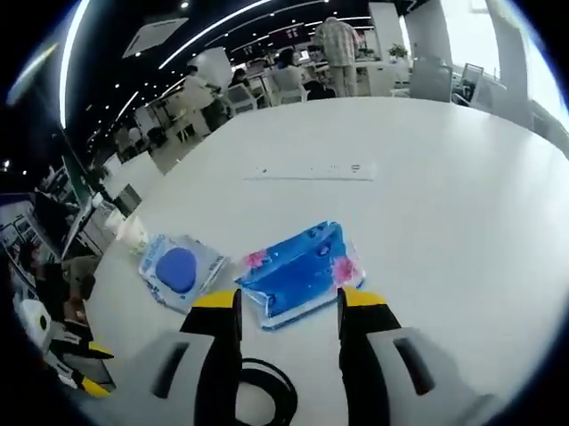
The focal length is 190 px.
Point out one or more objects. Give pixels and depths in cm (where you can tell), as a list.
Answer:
- blue pad packet [177, 268]: 27.1 cm
- cable [263, 390]
- flush strip [312, 172]: 36.3 cm
- blue patterned packet [297, 271]: 20.2 cm
- table [426, 177]: 26.3 cm

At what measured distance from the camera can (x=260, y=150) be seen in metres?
0.50

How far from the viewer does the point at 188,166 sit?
618 millimetres

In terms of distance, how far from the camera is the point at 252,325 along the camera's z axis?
19.3cm

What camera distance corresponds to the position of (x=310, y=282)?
203mm

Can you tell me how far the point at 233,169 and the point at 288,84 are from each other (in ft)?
6.42

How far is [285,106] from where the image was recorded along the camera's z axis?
81.2 cm

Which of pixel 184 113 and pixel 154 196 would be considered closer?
pixel 154 196

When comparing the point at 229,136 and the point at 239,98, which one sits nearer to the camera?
the point at 229,136

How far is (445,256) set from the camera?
0.551 feet

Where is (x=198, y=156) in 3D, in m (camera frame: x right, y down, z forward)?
(-0.336, -0.217, 0.655)

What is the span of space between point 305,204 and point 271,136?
0.35 meters

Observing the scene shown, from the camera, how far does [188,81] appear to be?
2.43 m

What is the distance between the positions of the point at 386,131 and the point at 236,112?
2865 millimetres

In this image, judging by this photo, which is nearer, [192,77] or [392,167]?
[392,167]

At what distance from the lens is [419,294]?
0.507 ft

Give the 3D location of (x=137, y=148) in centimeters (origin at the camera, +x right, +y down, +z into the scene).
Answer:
(-414.3, -178.1, 387.3)

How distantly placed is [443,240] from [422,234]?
3.5 cm
